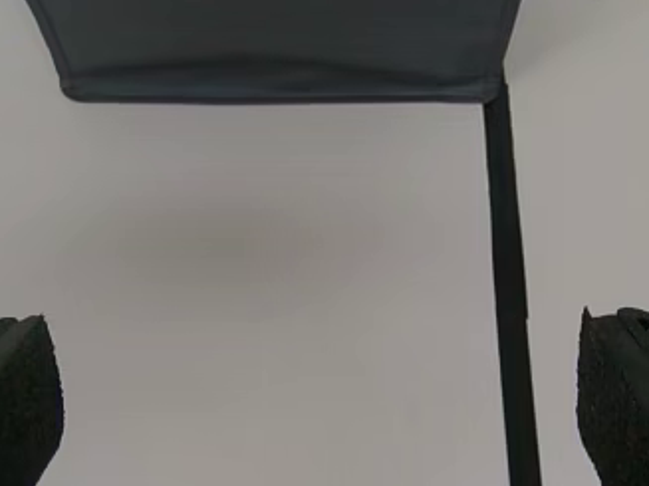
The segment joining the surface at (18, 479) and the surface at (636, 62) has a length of 549 mm.
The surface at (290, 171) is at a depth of 516 mm.
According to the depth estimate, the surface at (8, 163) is 523 mm from the camera.
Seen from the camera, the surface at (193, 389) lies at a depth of 447 mm.
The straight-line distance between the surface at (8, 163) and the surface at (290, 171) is 184 mm.
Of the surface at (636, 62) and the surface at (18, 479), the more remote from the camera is the surface at (636, 62).
